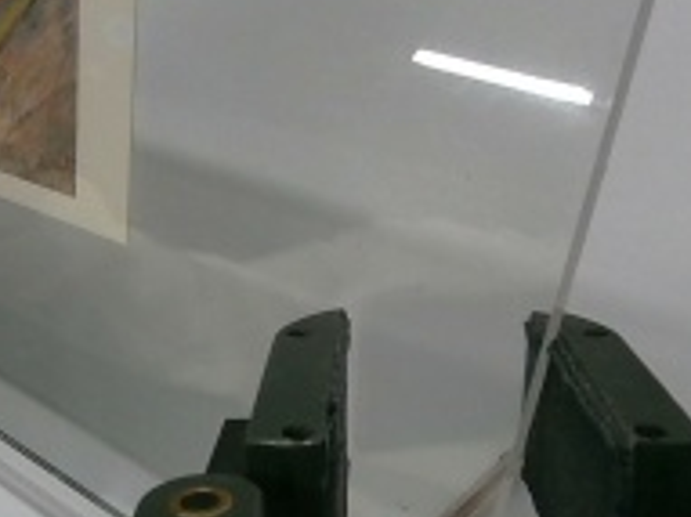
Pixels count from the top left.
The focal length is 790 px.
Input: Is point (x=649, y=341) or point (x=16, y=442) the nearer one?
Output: Point (x=649, y=341), I think.
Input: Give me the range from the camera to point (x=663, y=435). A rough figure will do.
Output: 7 centimetres, roughly.
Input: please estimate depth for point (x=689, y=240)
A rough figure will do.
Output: 19 centimetres.
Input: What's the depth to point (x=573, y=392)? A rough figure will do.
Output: Close to 8 centimetres.
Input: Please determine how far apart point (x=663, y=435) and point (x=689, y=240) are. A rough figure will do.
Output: They're about 13 centimetres apart.
